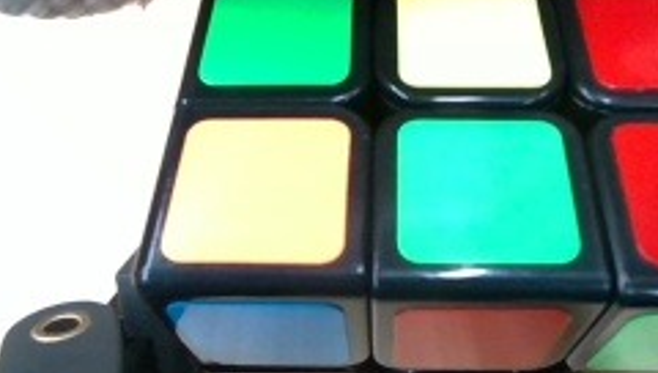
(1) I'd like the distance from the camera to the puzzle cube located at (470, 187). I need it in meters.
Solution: about 0.064 meters
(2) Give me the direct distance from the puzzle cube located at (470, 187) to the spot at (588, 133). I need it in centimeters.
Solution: about 1.7 centimeters
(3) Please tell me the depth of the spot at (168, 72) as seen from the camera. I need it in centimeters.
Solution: about 21.5 centimeters
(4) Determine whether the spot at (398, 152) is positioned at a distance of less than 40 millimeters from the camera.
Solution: no
